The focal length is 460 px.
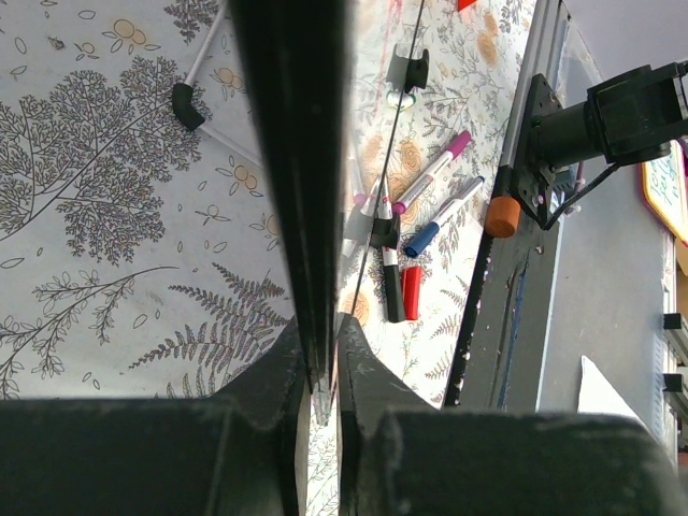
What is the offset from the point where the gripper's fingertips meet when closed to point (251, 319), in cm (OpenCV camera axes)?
(-4.6, 1.5, 11.4)

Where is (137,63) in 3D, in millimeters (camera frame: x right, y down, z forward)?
(-110, -103, 240)

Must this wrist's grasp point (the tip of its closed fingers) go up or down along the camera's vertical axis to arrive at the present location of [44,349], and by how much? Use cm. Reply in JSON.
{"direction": "down", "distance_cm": 1.9}

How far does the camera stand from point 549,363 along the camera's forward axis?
1.617 ft

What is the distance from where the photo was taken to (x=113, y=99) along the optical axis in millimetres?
229

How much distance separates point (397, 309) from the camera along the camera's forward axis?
33.6 centimetres

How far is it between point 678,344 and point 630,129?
1.761 feet

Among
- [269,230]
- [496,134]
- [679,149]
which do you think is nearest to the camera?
[269,230]

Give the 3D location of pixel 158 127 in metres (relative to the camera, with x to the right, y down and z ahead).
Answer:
(-0.099, -0.070, 0.243)

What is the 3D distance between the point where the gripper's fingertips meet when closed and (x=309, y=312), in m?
0.08

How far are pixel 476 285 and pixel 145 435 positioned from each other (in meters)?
0.42

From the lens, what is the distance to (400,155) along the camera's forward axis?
38.1 centimetres

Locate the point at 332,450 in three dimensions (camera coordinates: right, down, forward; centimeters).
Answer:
(-0.7, 12.0, 28.6)

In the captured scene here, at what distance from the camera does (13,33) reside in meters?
0.20

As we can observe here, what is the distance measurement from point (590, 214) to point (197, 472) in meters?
0.71

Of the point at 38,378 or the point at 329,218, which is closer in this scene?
the point at 329,218

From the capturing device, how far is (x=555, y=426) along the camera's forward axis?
3.4 centimetres

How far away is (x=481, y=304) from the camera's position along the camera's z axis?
0.42 metres

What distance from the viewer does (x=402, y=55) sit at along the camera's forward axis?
0.40 meters

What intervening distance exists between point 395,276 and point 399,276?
0.054 feet

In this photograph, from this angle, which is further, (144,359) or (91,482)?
(144,359)

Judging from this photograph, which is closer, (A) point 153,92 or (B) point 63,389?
(B) point 63,389

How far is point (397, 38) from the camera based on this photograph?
40.2cm

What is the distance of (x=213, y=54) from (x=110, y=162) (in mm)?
98

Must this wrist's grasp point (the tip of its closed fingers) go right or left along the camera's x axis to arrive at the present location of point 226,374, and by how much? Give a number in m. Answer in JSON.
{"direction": "left", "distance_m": 0.056}

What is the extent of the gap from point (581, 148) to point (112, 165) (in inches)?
18.40

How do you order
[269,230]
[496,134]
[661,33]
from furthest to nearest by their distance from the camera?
1. [661,33]
2. [496,134]
3. [269,230]
